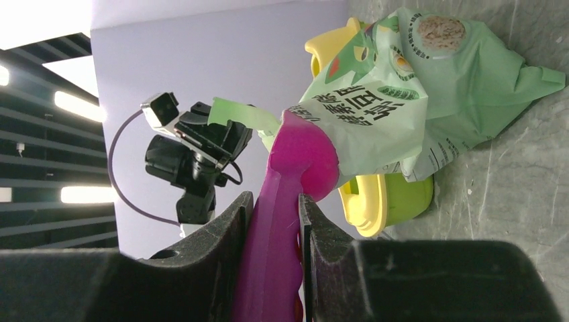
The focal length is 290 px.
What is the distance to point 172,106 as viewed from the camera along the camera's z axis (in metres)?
0.455

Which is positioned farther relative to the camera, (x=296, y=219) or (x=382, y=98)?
(x=382, y=98)

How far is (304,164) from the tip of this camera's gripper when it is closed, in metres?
0.035

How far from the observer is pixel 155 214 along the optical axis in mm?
1003

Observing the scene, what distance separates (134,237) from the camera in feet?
3.346

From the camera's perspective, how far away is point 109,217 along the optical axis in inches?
114.27

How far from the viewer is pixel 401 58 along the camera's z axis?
9.55 inches

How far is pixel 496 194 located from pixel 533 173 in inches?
2.08

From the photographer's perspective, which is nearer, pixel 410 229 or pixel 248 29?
pixel 410 229

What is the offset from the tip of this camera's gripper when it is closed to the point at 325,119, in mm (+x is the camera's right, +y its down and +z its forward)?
(33, -50, 73)

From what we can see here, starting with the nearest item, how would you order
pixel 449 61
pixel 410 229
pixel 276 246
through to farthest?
pixel 276 246 → pixel 449 61 → pixel 410 229

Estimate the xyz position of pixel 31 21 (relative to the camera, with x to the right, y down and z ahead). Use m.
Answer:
(-0.782, -0.419, 0.872)

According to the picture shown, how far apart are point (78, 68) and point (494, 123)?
1.488 m

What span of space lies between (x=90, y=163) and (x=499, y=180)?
10.577 feet

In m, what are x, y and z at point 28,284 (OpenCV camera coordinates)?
(-0.029, 0.014, 0.032)

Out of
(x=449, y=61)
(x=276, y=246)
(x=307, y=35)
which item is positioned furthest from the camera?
(x=307, y=35)

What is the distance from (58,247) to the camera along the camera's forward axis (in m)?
2.400

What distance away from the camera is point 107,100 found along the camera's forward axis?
3.273ft

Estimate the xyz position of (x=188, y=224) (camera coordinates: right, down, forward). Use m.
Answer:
(-0.190, 0.121, 0.542)

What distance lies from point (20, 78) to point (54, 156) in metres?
0.631

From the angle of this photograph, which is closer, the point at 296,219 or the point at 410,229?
the point at 296,219

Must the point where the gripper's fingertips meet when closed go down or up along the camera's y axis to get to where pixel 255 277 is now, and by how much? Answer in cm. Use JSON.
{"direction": "down", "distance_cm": 2.1}

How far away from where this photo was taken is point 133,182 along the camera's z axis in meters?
1.005

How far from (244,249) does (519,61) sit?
9.56 inches

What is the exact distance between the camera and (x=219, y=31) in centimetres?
97.0

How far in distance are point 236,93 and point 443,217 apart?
2.461 feet

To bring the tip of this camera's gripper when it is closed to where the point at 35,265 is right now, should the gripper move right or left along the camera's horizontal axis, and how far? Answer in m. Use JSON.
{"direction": "left", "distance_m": 0.024}
